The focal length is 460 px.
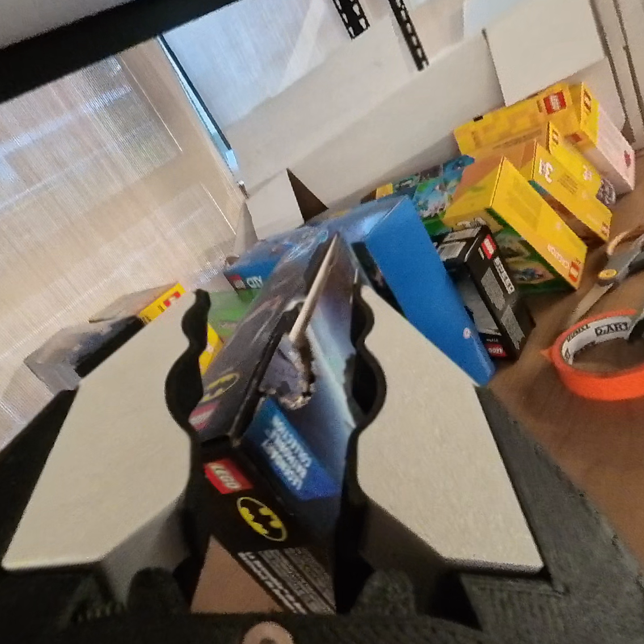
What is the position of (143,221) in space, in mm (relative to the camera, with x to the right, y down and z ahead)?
(-298, -166, 738)

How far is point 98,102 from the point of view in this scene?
2.274 feet

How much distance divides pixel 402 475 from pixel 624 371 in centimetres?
40.1

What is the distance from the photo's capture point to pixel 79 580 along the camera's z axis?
0.058 metres

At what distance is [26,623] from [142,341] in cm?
6.1

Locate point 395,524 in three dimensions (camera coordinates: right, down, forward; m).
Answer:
(0.010, 0.030, 0.068)

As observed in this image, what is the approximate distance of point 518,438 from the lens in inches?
3.32

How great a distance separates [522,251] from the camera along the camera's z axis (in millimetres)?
518

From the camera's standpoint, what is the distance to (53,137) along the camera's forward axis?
0.645 meters

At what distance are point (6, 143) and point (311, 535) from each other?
695mm

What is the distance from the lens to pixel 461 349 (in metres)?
0.480

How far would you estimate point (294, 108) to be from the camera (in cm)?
70.4

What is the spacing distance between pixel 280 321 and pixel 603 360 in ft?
1.250

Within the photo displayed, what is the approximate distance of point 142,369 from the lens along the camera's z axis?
95mm

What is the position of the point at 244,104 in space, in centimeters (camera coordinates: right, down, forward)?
(-15.7, -42.8, 90.4)

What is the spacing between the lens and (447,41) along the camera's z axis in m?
1.337
